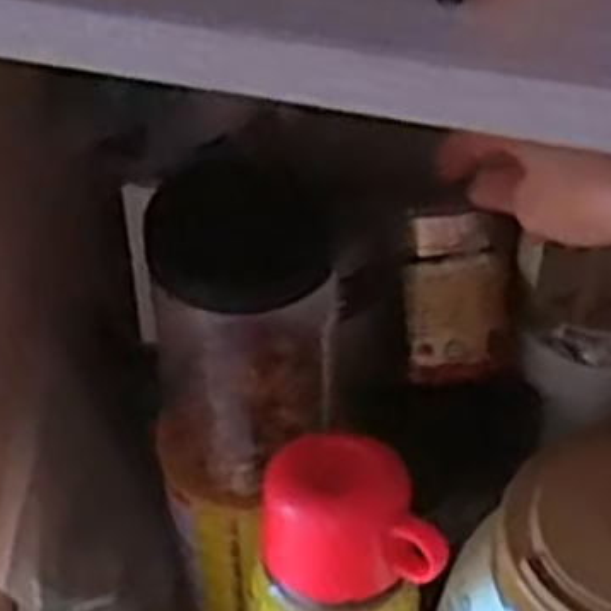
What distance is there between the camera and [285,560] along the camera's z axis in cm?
50.2

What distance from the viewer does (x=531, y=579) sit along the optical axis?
1.547 ft

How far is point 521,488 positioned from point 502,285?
14.6cm

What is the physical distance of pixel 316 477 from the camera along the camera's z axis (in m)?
0.488

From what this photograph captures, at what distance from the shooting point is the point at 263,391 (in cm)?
56.2

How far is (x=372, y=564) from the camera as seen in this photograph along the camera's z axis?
1.633 feet

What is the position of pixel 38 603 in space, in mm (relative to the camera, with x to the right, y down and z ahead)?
(-118, 132, 533)

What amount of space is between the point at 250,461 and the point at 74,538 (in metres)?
0.093

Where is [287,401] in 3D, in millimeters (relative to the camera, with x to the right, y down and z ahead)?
(-8, 45, 567)

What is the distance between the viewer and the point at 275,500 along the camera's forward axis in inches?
19.54

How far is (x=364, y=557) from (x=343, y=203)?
0.192m

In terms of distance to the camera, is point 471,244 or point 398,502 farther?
point 471,244

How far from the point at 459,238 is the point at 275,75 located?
0.319 meters

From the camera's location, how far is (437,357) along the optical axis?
609mm

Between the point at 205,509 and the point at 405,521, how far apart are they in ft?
0.498

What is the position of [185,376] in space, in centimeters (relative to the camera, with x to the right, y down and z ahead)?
(-5.6, 3.3, 56.8)

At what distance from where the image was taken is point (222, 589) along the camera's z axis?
645 millimetres

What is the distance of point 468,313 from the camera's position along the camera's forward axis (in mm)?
605

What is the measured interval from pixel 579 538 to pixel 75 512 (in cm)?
24.3
